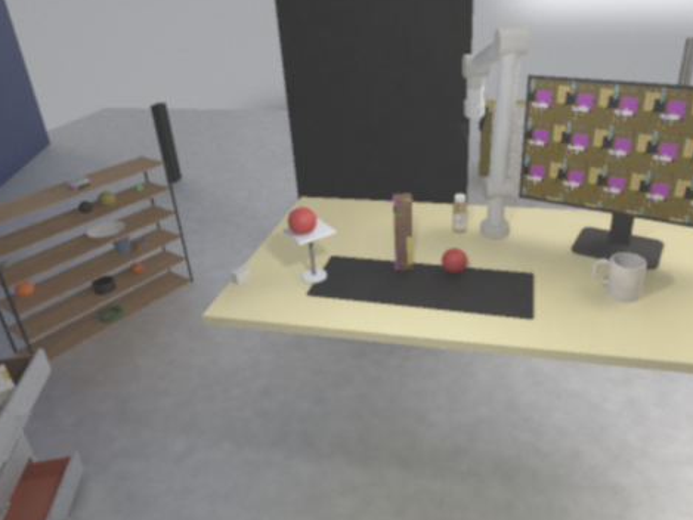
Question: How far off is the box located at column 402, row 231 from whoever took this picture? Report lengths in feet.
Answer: Roughly 4.7 ft.

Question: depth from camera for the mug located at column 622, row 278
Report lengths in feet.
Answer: Maybe 4.1 ft.

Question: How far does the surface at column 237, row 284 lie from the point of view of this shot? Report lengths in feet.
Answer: Close to 4.8 ft.

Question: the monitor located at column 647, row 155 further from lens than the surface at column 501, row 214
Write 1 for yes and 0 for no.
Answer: 0

